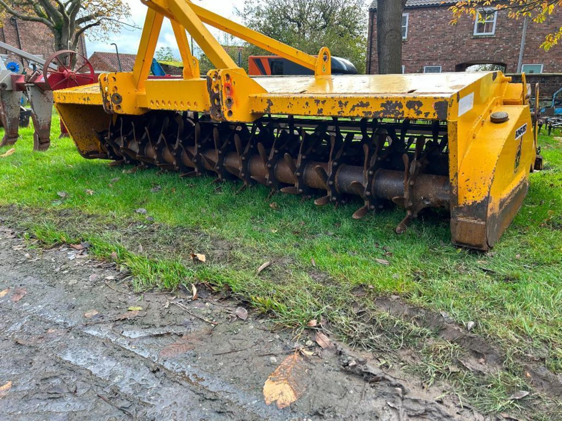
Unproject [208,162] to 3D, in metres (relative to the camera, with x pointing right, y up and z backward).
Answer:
(-0.71, 0.47, -4.24)

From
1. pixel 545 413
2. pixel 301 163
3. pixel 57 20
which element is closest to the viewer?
pixel 545 413

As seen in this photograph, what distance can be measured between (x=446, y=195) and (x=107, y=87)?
2913mm

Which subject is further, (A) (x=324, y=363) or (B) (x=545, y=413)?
(A) (x=324, y=363)

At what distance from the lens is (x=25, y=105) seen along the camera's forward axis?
14.0 metres

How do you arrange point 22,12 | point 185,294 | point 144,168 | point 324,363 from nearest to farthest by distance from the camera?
point 324,363 < point 185,294 < point 144,168 < point 22,12

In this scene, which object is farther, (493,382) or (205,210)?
(205,210)

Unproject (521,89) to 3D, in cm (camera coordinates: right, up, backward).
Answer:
(180, 91, -325)

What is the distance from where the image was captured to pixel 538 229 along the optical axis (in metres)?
3.12

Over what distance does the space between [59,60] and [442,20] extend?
2091cm

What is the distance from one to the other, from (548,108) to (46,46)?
31474 millimetres

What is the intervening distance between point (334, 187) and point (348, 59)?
72.4 feet

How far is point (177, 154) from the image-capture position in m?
4.45

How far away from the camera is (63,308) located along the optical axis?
2.42 metres

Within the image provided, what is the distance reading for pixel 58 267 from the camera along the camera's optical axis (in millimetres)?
2916

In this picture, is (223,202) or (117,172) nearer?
(223,202)

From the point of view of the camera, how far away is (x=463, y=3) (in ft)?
31.1

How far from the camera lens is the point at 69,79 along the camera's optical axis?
6031 mm

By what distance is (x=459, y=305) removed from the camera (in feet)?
7.18

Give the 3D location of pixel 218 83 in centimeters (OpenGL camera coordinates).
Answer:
(-41, 84, -287)

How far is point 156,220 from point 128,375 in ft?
6.20

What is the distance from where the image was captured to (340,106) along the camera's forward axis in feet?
8.46

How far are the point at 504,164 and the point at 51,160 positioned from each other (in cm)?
558
